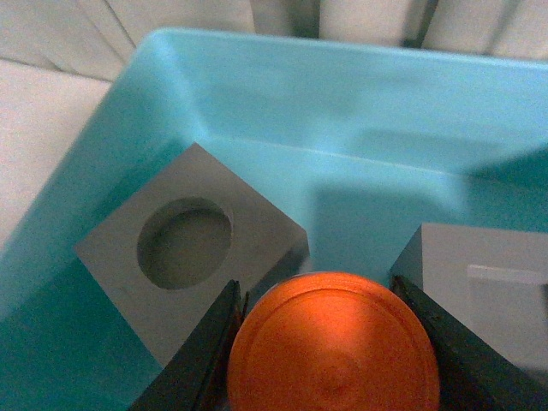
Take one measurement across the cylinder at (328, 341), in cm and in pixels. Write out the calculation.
Real span ≈ 4.4 cm
Opposite edges: (234, 341), (430, 341)
Span in the image = 430 - 234 = 196 px
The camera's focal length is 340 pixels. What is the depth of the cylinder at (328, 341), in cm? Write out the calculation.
Distance = focal length × real span / span in the image = 340 × 4.4 / 196 = 7.6 cm
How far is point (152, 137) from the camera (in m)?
0.25
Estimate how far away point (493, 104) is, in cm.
20.0
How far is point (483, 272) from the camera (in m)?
0.15
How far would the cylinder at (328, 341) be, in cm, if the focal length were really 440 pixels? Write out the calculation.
Distance = focal length × real span / span in the image = 440 × 4.4 / 196 = 9.9 cm
